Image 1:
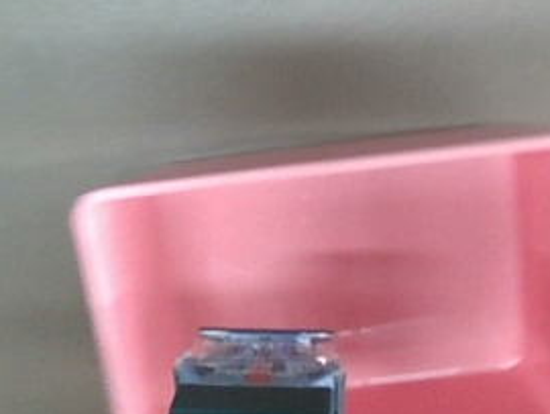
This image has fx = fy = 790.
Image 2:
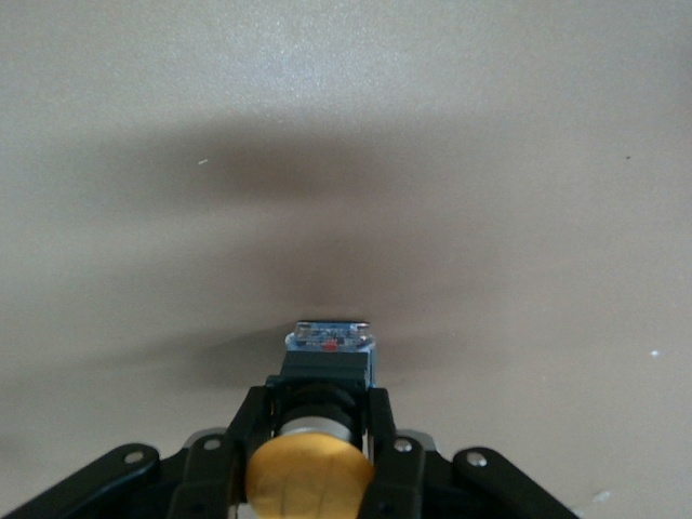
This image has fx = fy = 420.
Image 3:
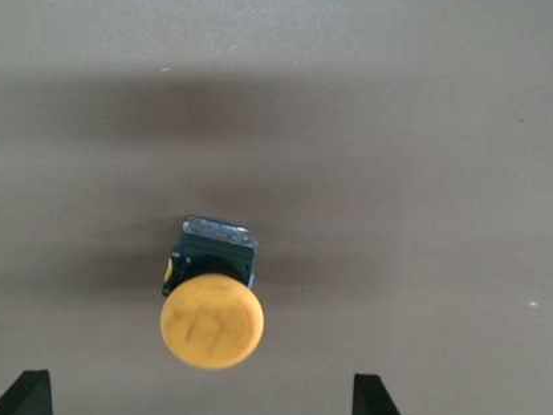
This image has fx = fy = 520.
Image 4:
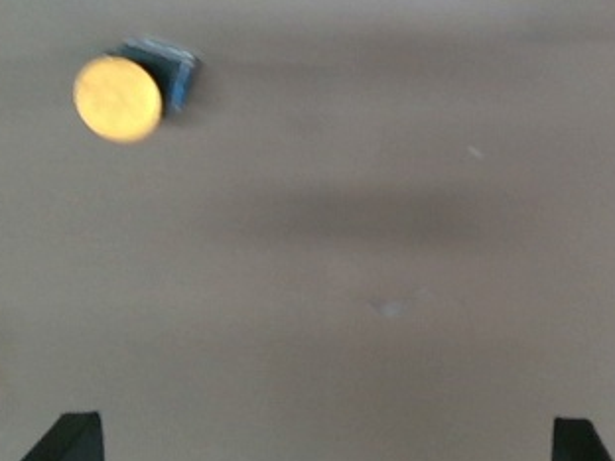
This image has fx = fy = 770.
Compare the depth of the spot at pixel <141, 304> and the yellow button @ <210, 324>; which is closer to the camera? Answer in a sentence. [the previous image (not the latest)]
Looking at the spot at pixel <141, 304> and the yellow button @ <210, 324>, the camera sits closer to the yellow button @ <210, 324>.
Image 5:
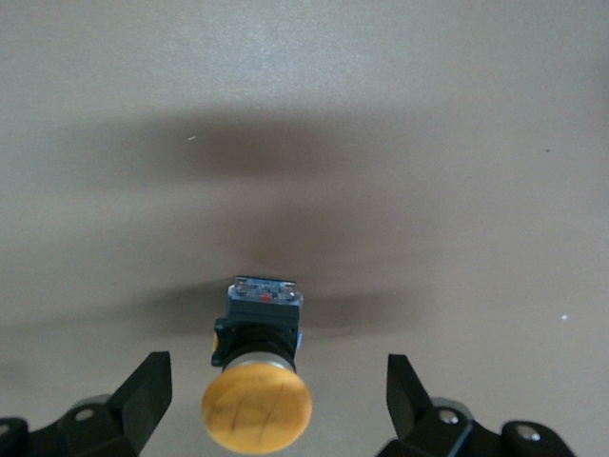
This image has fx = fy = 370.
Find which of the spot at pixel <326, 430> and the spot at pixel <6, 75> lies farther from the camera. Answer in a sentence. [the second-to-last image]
Comparing the spot at pixel <6, 75> and the spot at pixel <326, 430>, the more distant object is the spot at pixel <326, 430>.
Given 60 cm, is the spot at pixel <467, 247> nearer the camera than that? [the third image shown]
Yes
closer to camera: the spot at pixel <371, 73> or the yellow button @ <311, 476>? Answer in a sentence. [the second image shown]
Checking the spot at pixel <371, 73> against the yellow button @ <311, 476>, the one with less depth is the yellow button @ <311, 476>.
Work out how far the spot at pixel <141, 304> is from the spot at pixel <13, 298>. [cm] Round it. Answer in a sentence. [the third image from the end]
Measured point to point, the spot at pixel <141, 304> and the spot at pixel <13, 298> are 7 cm apart.
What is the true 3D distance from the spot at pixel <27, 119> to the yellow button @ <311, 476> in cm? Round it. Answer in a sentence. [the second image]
The direct distance between the spot at pixel <27, 119> and the yellow button @ <311, 476> works out to 16 cm.
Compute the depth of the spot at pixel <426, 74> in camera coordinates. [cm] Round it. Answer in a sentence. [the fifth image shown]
Along the camera's viewing axis, the spot at pixel <426, 74> is 17 cm out.
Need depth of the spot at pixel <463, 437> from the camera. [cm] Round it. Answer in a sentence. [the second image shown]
From where the picture was taken, the spot at pixel <463, 437> is about 22 cm away.
